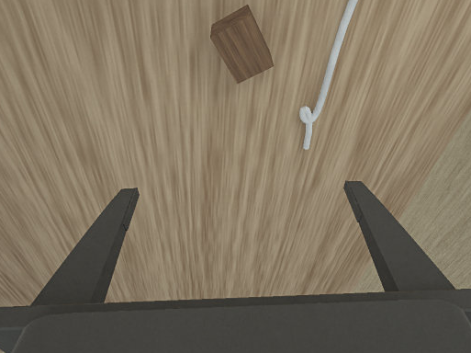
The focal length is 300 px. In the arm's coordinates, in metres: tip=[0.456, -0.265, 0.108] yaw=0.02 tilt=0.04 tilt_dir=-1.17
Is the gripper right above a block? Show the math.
Block: at (241, 44)
Going straight down, the gripper lands at: (235, 58)
Offset right in the image ≈ 0.005 m
Offset up in the image ≈ 0.010 m
Image right, in the arm's axes = (cos(yaw), sin(yaw)) = (cos(0.02), sin(0.02)) = (1.000, 0.020)
Image up, in the arm's axes = (-sin(yaw), cos(yaw)) = (-0.020, 1.000)
Move = offset right × image right + offset up × image up = 0.005 × (1.000, 0.020) + 0.010 × (-0.020, 1.000) = (0.005, 0.010) m
Goal = tip + move = (0.456, -0.265) + (0.005, 0.010) = (0.461, -0.255) m
Length of the move = √(0.005² + 0.010²) = 0.011 m
Lined up (within 0.02 m)? 0.011 < 0.02, so yes
